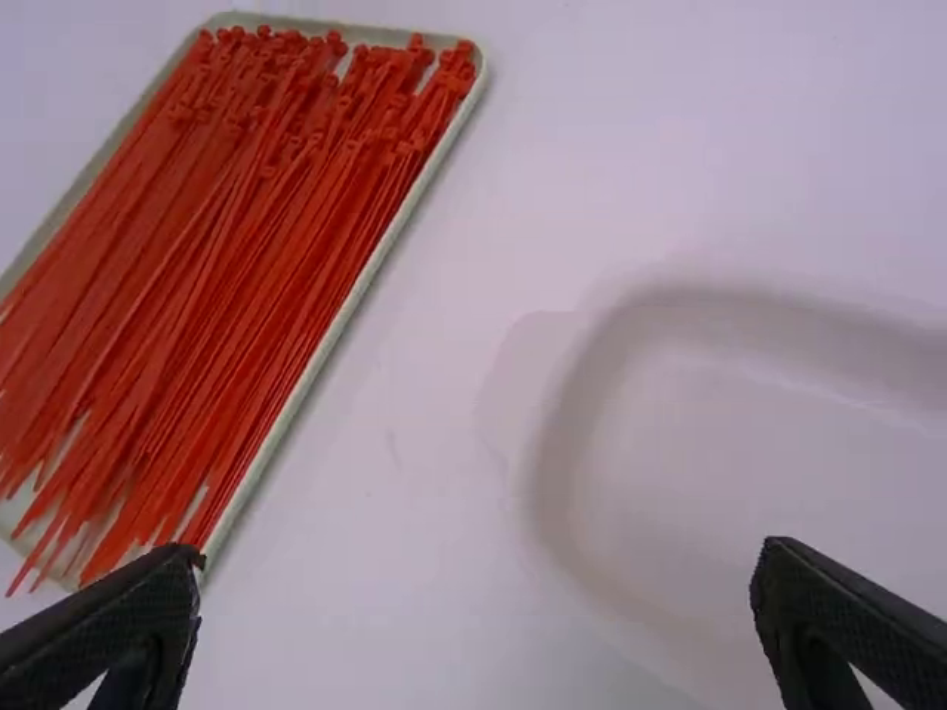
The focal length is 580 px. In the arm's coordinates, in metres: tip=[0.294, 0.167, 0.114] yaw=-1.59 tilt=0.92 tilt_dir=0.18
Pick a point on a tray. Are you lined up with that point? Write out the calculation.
Tray: at (352, 33)
Going straight down, the gripper lands at: (569, 604)
Error right in the picture ≈ -0.123 m
Error up in the picture ≈ 0.367 m
Picture right, in the arm's axes = (cos(yaw), sin(yaw)) = (cos(-1.59), sin(-1.59)) = (-0.019, -1.000)
Picture up, in the arm's axes = (-sin(yaw), cos(yaw)) = (1.000, -0.019)
Move = error right · picture right + error up · picture up = -0.123 · (-0.019, -1.000) + 0.367 · (1.000, -0.019) = (0.369, 0.116) m
Target = tip + move = (0.294, 0.167) + (0.369, 0.116) = (0.663, 0.283) m
Distance to move = √(0.369² + 0.116²) = 0.387 m
Lined up (within 0.02 m)? 0.387 ≥ 0.02, so no
